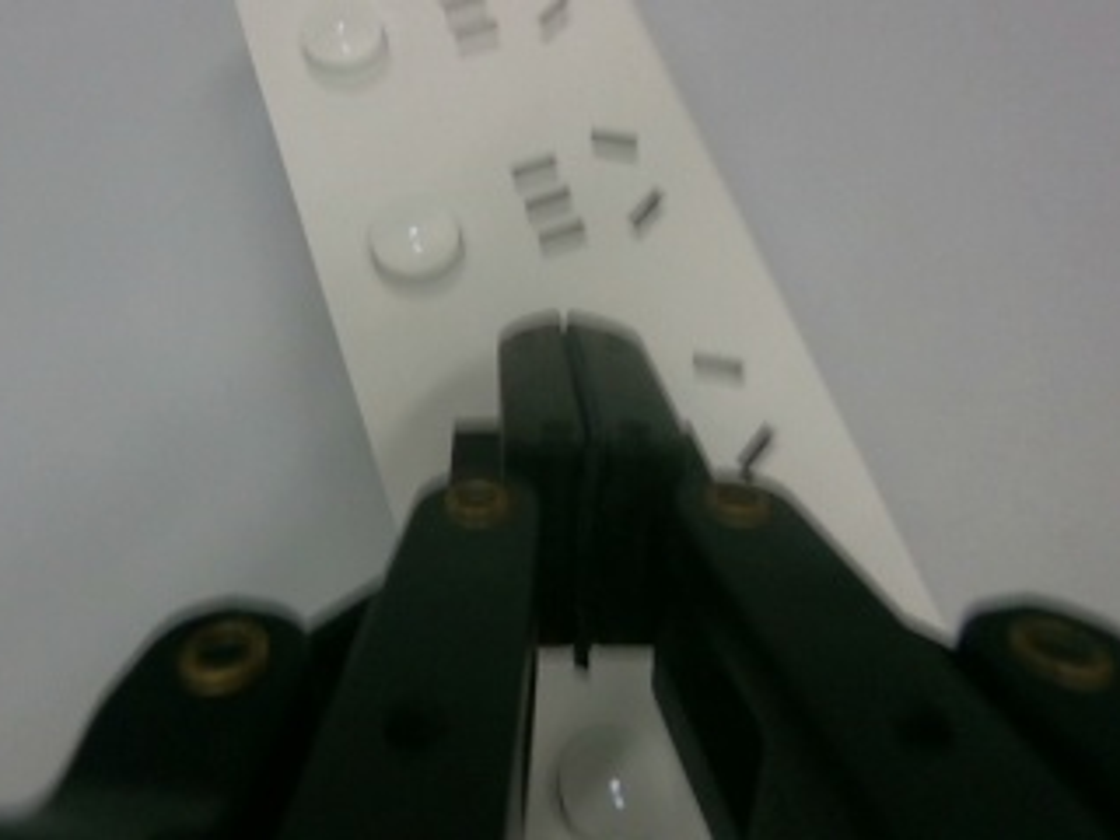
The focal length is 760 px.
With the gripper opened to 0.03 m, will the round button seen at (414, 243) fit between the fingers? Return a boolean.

true

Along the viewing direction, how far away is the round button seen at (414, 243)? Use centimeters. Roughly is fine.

about 12 cm

